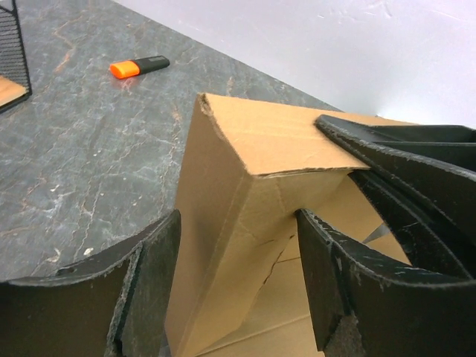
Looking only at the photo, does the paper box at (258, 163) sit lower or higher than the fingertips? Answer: higher
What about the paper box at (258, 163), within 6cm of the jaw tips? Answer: yes
